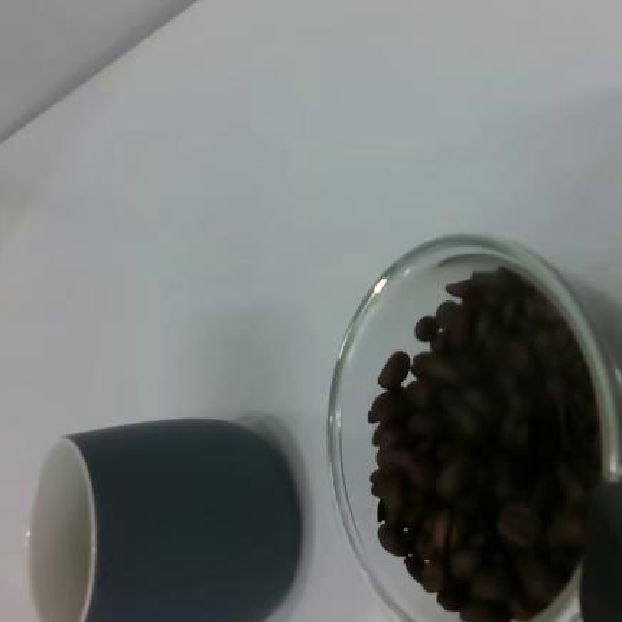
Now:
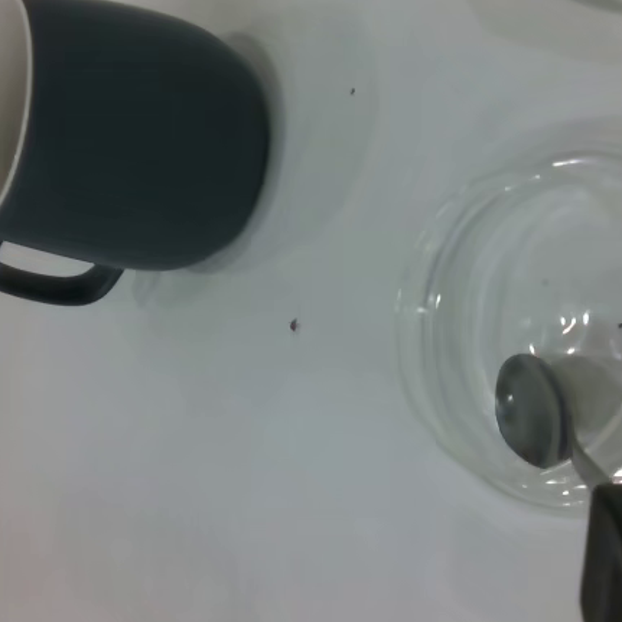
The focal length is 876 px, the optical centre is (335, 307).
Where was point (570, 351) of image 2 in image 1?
out of view
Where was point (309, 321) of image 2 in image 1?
out of view
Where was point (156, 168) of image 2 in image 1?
[204, 582]
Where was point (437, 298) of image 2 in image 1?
out of view
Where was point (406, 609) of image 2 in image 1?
out of view
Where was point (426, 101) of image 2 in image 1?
hidden
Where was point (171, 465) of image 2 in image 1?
out of view
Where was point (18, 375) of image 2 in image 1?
out of view
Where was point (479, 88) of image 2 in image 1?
hidden
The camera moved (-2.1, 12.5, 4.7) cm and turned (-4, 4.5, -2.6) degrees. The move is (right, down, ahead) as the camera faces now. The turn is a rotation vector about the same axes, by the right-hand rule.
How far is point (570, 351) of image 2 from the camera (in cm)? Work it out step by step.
Match in image 1: out of view, so can't triangulate
Estimated depth ≈ 22.2 cm
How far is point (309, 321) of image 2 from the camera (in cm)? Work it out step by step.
Match in image 1: out of view, so can't triangulate
Estimated depth ≈ 30.2 cm
